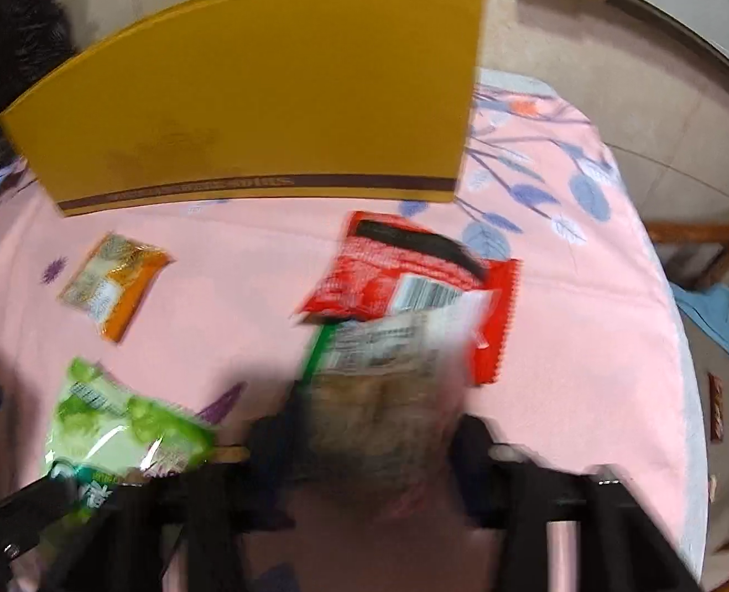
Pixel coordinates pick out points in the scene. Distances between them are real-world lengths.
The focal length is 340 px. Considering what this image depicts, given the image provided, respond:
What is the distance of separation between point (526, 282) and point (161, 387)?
177 mm

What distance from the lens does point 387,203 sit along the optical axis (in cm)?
18.4

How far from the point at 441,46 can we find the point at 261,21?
0.240 feet

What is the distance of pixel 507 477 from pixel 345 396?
53mm

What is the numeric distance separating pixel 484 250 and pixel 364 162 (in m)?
0.075

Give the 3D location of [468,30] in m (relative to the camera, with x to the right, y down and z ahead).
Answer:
(0.040, -0.104, 0.098)

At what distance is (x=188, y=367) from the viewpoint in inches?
5.33

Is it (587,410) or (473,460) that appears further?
(587,410)

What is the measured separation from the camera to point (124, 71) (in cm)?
11.0

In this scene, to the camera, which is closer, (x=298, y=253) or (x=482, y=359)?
(x=482, y=359)

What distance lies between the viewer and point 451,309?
95mm

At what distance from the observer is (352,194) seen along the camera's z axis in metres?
0.184

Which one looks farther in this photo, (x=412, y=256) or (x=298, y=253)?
(x=298, y=253)

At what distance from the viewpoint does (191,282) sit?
0.525 ft

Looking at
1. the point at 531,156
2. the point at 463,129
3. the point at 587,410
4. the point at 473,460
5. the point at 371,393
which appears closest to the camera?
the point at 473,460

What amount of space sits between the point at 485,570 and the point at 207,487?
100 mm

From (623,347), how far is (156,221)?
0.275m

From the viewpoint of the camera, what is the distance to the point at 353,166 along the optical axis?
6.58 inches

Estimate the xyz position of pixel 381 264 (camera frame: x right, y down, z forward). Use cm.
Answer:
(0.6, -1.2, 13.1)

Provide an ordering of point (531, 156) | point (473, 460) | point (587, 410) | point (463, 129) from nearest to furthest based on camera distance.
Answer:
1. point (473, 460)
2. point (587, 410)
3. point (463, 129)
4. point (531, 156)

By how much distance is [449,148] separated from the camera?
15.2 centimetres

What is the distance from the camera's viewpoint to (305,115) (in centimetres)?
14.2

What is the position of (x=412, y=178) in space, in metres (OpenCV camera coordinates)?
(0.025, -0.062, 0.171)
